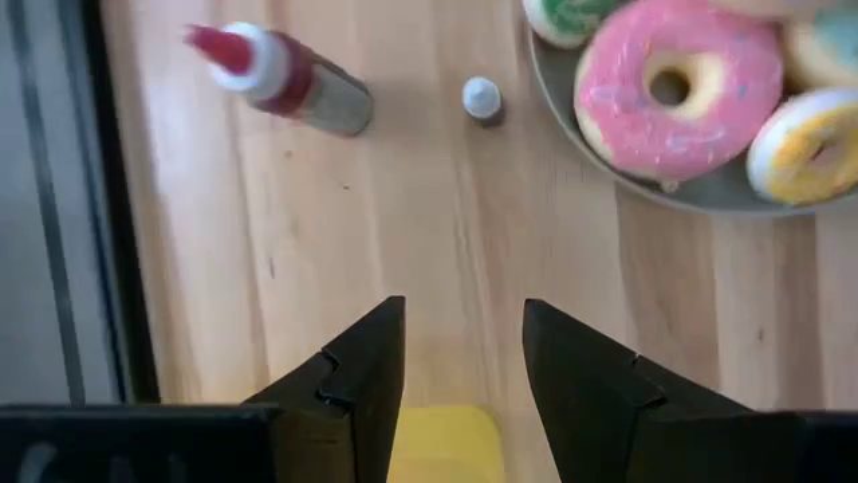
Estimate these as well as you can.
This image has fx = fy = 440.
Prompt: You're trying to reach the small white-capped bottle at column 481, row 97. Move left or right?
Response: Right

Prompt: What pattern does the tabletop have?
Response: Wood grain

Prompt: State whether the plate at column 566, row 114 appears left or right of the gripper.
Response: Right

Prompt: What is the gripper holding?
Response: Nothing

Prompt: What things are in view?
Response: A plate of toy-like donuts, a red-topped bottle, a small white-topped object and a yellow object are on a wooden surface, with black gripper fingers in front.

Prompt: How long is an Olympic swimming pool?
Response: 50 metres

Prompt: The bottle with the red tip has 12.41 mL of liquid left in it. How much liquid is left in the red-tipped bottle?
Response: 12.41 mL

